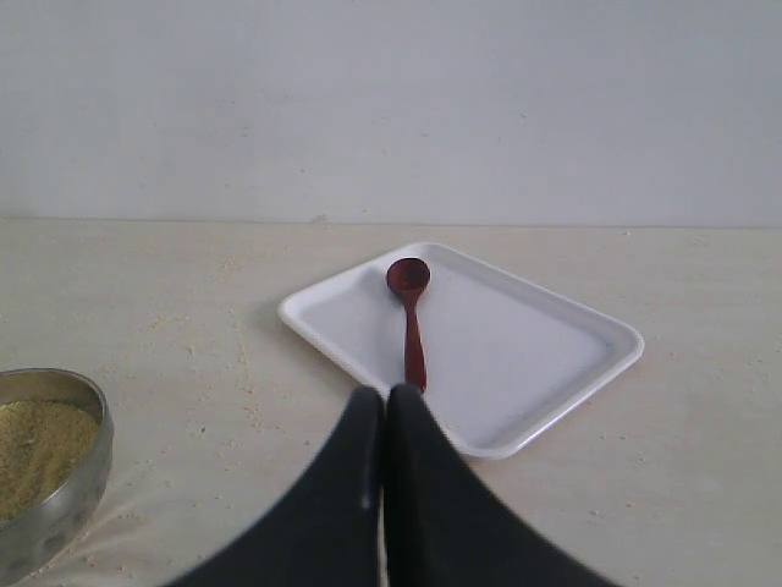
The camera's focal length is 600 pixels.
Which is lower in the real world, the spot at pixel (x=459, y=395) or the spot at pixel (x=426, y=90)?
spot at pixel (x=459, y=395)
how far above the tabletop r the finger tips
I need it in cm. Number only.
20.4
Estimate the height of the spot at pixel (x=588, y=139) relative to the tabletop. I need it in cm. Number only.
9.9
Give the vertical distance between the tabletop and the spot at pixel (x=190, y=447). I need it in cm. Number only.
0.0
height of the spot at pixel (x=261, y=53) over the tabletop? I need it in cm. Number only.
19.5
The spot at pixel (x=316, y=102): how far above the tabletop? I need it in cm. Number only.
14.3
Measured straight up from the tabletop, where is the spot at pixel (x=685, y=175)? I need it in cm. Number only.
5.9
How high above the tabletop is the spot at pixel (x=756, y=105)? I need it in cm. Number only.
13.0
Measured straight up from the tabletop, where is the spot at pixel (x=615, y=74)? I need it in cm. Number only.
16.2
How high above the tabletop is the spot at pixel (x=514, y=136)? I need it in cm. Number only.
10.3
